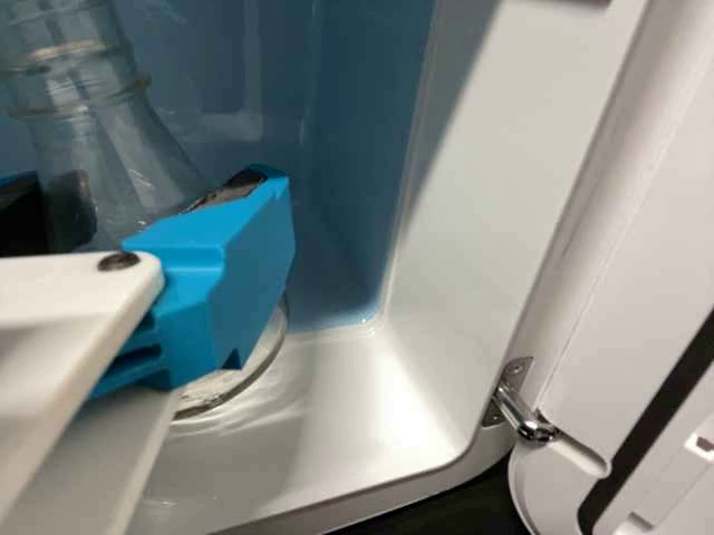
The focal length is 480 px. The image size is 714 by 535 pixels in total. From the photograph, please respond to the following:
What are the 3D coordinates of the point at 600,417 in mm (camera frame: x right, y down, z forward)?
(71, 44, 144)

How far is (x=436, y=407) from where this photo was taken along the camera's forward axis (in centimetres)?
18.4

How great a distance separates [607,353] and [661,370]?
1.4 cm

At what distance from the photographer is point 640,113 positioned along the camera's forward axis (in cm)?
12.2

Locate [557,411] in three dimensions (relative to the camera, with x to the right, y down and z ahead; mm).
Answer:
(63, 46, 156)

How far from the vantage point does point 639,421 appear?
135 millimetres

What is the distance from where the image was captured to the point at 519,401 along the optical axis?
6.37 inches

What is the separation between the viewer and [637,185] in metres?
0.13

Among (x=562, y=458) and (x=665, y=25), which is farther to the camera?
(x=562, y=458)

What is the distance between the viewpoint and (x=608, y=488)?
5.76 inches

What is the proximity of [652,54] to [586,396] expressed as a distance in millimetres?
94

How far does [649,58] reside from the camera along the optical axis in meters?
0.12

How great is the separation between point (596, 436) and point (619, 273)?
0.164 ft

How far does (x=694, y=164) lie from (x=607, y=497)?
98mm

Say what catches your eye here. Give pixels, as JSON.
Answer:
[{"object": "flask", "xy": [102, 124]}]

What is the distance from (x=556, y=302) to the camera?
0.489 ft
